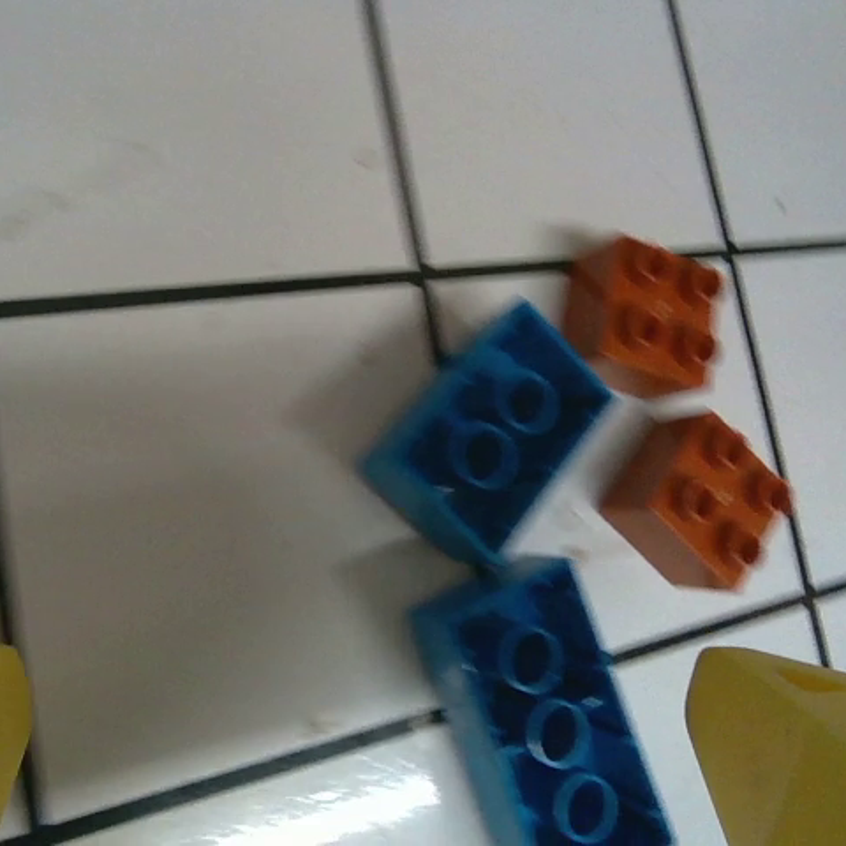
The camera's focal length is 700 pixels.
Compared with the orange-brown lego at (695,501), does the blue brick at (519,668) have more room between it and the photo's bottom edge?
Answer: no
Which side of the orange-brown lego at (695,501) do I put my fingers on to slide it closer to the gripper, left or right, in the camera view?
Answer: right
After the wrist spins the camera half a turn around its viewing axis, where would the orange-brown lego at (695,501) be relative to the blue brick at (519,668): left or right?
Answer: left
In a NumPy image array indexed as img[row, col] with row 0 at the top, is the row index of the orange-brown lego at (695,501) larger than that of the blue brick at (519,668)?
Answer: no
